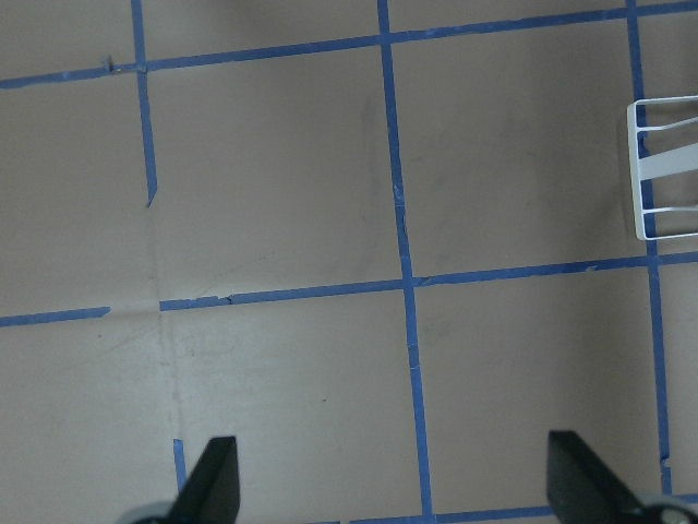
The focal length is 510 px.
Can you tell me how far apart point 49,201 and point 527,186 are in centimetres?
47.4

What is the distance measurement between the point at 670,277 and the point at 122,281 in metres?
0.538

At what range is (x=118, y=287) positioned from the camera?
0.511 meters

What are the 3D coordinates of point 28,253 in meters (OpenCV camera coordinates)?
(-0.327, -0.008, 0.513)

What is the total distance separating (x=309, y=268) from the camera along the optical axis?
50.2cm

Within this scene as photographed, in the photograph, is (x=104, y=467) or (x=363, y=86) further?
(x=104, y=467)

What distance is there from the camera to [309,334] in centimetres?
50.6

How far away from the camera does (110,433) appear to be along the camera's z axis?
0.520 meters

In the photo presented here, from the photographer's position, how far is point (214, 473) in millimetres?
124

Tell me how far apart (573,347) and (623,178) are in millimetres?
170

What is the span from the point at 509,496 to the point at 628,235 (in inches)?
11.10

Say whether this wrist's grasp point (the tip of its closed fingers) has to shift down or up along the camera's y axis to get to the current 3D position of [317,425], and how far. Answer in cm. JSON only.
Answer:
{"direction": "down", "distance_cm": 10.6}

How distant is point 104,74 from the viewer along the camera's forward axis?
0.500 m

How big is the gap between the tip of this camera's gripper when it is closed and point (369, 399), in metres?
0.356

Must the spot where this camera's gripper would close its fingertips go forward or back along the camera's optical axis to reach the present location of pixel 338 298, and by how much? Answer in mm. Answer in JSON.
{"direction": "forward", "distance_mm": 342}

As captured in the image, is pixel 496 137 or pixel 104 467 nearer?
pixel 496 137

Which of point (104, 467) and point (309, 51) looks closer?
point (309, 51)

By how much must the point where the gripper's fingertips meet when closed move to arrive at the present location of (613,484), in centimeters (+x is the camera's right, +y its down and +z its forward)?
(4.7, -0.8, -4.6)

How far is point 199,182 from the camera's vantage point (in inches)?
19.76

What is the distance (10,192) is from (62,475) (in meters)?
0.296

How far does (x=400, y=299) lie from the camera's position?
1.640 ft

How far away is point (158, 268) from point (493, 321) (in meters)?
0.337

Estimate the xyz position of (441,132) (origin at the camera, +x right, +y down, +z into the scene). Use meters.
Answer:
(0.087, -0.125, 0.489)

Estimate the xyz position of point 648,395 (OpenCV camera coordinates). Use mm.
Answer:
(291, 131, 495)

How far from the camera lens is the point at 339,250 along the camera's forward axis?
500mm
